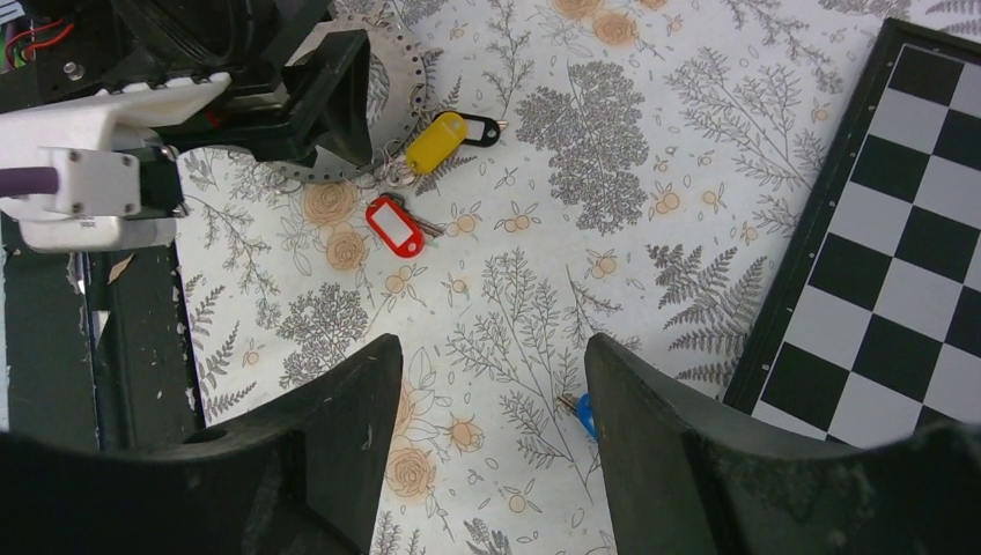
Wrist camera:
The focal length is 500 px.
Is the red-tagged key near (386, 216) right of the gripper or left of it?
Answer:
left
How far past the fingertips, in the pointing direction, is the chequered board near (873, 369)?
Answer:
50 mm
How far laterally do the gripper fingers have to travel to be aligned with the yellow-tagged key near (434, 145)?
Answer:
left 40 mm
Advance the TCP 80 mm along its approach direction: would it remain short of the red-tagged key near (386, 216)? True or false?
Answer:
true
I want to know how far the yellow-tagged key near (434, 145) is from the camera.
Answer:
336 mm
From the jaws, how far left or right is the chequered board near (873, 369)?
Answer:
right 199 mm
